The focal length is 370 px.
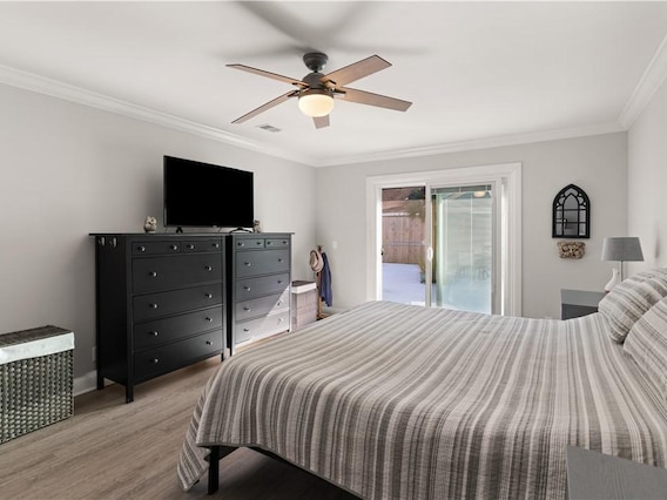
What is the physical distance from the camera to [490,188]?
4.62 m

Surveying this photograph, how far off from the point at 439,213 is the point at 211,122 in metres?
3.06

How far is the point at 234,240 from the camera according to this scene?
147 inches

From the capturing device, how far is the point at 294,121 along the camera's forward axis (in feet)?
12.3

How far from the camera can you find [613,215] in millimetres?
3943

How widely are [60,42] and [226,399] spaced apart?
233cm

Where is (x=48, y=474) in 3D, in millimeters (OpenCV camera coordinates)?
(-1563, 1234, 1963)

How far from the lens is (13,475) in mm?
1951

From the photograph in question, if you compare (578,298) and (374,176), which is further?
(374,176)

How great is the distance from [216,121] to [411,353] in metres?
3.06

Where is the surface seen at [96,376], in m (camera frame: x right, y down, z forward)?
(-2.04, 1.09, 3.10)

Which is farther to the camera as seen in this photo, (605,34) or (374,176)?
(374,176)

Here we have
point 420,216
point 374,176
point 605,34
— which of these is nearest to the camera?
point 605,34

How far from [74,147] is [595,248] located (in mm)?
5135

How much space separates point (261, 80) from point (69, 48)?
1208 mm

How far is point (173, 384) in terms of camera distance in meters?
3.19

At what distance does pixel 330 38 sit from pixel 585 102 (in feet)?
8.23

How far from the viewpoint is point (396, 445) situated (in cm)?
128

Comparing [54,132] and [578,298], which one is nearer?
[54,132]

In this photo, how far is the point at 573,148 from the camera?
4.10m

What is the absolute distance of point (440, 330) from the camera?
2.42 metres

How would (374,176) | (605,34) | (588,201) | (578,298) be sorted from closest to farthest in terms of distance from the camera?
(605,34) → (578,298) → (588,201) → (374,176)

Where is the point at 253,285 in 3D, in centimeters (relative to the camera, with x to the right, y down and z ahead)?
(-88, 39, 397)
